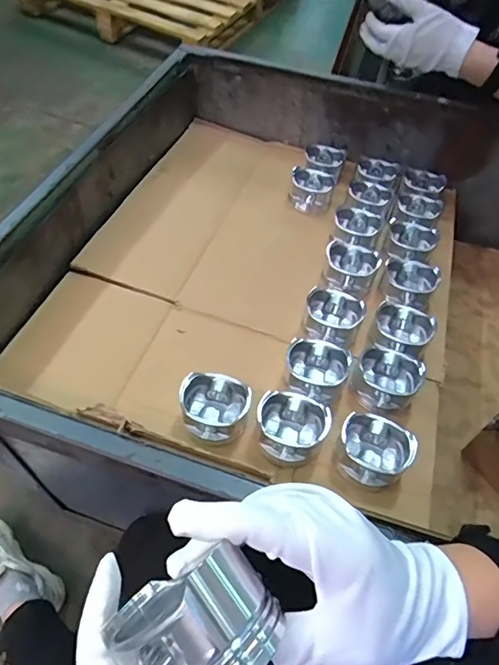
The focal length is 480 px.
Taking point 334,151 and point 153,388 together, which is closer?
point 153,388

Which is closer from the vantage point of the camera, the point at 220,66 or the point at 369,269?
the point at 369,269

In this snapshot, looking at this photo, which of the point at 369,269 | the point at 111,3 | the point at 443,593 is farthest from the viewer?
the point at 111,3

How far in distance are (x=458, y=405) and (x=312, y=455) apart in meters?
0.310

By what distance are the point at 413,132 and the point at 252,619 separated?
0.782 meters

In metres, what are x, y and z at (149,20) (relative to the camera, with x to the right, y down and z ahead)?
(-0.395, -1.235, 1.902)

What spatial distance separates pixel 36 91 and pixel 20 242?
153.5 cm

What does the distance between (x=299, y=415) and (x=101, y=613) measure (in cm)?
32.0

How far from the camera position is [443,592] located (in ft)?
0.889

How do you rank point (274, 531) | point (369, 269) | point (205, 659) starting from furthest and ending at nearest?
point (369, 269), point (274, 531), point (205, 659)

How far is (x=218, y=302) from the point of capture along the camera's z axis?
658mm

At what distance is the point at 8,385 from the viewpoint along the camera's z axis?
550mm

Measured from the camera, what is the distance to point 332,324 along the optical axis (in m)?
0.600

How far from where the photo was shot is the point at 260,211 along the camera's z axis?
29.50 inches

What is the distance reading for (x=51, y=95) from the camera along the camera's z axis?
70.35 inches

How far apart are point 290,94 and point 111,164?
0.339 meters

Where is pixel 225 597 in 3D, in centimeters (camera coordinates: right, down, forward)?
(-1.1, 12.7, 23.1)

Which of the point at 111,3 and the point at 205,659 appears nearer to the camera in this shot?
the point at 205,659

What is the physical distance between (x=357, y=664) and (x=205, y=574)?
8.6 centimetres

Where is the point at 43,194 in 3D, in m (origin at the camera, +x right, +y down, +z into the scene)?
(-0.256, -0.172, 0.597)

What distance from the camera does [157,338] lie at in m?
0.611

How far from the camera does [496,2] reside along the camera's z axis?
2.554 ft

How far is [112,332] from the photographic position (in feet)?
2.006
